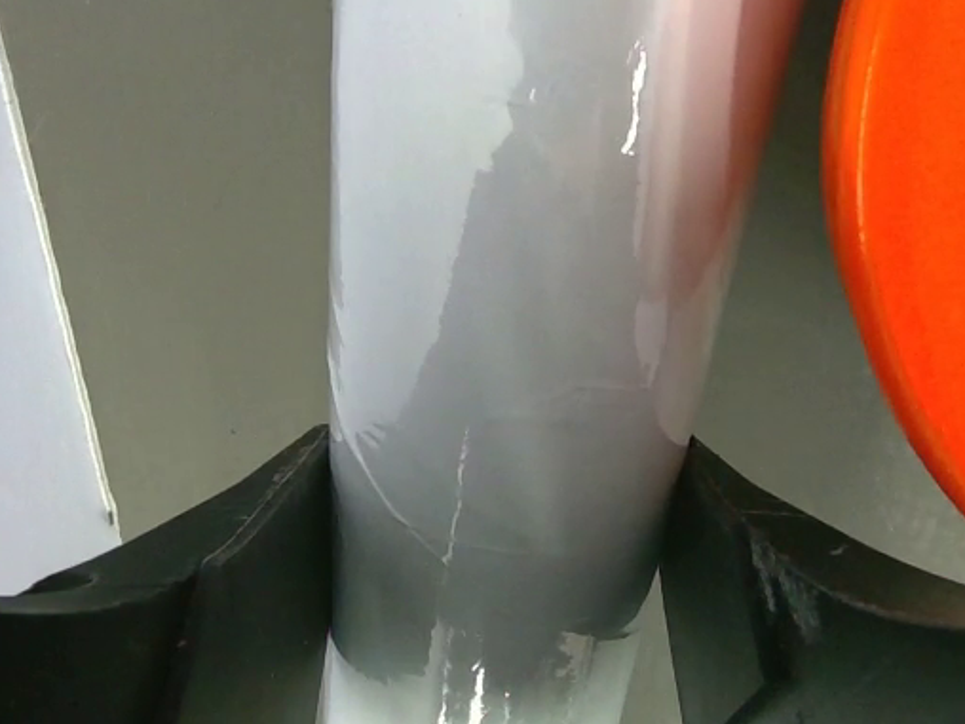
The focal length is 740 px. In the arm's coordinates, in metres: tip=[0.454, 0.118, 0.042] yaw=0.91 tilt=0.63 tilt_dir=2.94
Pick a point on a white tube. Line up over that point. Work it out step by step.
White tube: at (563, 57)
Where the gripper would land: (498, 444)
Offset right in the picture ≈ 0.024 m
Offset up in the picture ≈ 0.069 m
Picture right, in the arm's axes = (cos(yaw), sin(yaw)) = (cos(0.91), sin(0.91)) = (0.614, 0.790)
Picture up, in the arm's axes = (-sin(yaw), cos(yaw)) = (-0.790, 0.614)
Move = offset right * picture right + offset up * picture up = 0.024 * (0.614, 0.790) + 0.069 * (-0.790, 0.614) = (-0.040, 0.061) m
New position = tip + move = (0.454, 0.118) + (-0.040, 0.061) = (0.414, 0.179) m
Distance to move = sqrt((-0.040)^2 + 0.061^2) = 0.073 m
Lined up already (within 0.02 m)? 0.073 >= 0.02, so no
